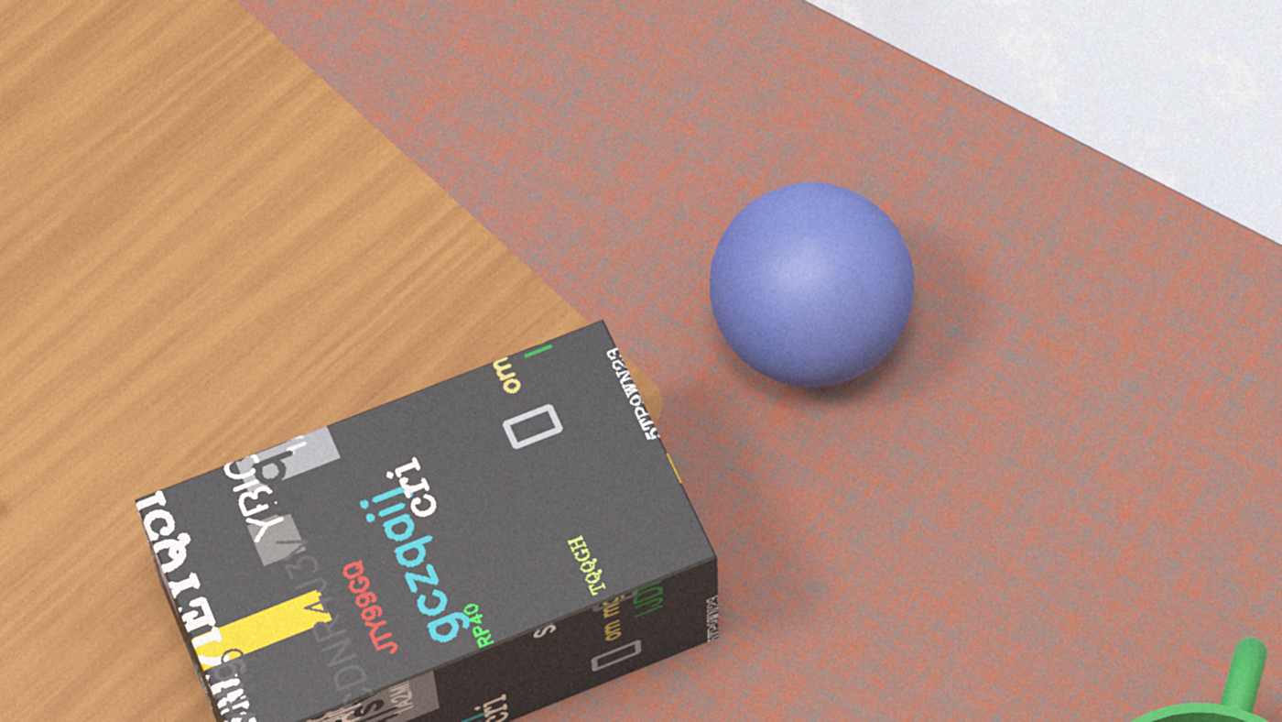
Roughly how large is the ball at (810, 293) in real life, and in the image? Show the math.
Real span ~ 6.5 cm
Endpoints: (805, 385), (818, 182)
Span in the image = sqrt((818 - 805)**2 + (385 - 182)**2) = 203 px
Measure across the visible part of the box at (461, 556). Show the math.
Real span ~ 15.9 cm
Endpoints: (193, 660), (676, 474)
Span in the image = sqrt((676 - 193)**2 + (660 - 474)**2) = 518 px
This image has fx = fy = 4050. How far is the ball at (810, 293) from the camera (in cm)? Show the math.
Depth = focal length * real span / span in the image = 4050 * 6.5 / 203 = 129.7 cm
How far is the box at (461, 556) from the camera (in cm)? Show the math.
Depth = focal length * real span / span in the image = 4050 * 15.9 / 518 = 124.3 cm
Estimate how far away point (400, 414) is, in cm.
126.7
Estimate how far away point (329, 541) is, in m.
1.247
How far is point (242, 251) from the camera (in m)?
1.367
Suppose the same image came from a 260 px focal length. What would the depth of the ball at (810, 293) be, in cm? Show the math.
Depth = focal length * real span / span in the image = 260 * 6.5 / 203 = 8.3 cm
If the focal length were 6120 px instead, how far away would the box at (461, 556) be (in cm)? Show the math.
Depth = focal length * real span / span in the image = 6120 * 15.9 / 518 = 187.9 cm
